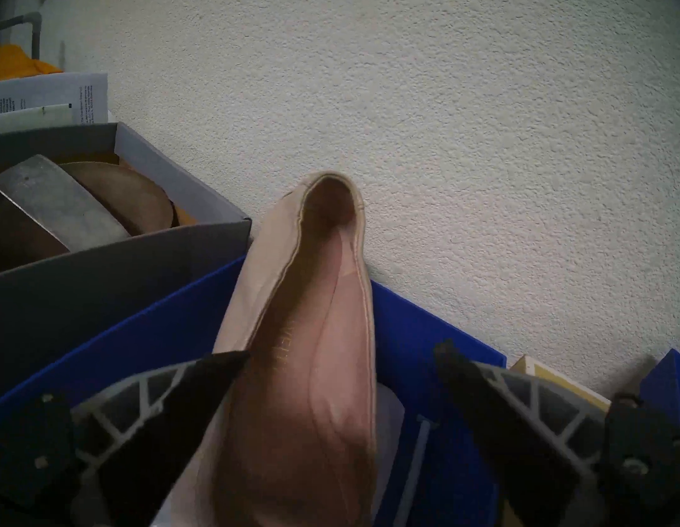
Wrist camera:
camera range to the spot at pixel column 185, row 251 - 15 cm
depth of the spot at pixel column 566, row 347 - 21 cm
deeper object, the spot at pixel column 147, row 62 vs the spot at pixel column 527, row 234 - the spot at pixel column 147, row 62
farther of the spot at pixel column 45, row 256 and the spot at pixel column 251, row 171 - the spot at pixel column 251, row 171
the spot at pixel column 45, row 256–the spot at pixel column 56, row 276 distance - 6 cm
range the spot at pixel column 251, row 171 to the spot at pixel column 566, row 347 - 30 cm
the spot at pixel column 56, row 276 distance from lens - 10 cm
